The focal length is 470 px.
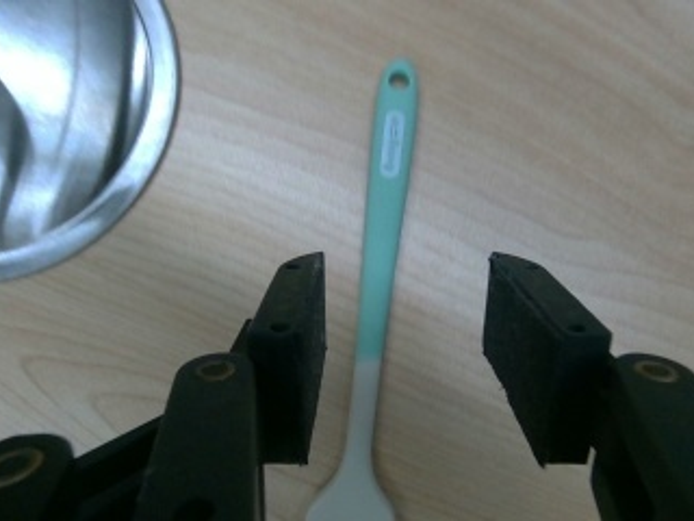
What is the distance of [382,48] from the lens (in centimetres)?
17.8

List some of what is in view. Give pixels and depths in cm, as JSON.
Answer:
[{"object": "handle", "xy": [387, 218], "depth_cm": 17.0}]

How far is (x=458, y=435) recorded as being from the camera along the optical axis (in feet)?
0.548

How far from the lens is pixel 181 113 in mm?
179

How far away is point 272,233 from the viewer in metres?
0.174

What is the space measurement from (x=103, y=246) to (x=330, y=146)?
0.092 m

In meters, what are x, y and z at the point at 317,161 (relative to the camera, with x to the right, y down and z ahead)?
(-0.011, -0.037, 0.176)

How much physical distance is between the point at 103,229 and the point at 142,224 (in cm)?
1.4

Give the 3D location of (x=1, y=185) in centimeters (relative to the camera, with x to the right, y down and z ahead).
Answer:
(-12.7, -2.8, 17.8)

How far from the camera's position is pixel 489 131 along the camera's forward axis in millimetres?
174

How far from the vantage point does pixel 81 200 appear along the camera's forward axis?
0.177m

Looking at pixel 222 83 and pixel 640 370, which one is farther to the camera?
pixel 222 83

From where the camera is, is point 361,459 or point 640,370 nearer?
point 640,370

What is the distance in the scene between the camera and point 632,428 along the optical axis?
0.193 ft

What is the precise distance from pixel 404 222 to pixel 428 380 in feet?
0.191

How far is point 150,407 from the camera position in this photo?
172mm

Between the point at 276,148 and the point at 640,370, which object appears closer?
the point at 640,370

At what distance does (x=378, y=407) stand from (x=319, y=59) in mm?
131
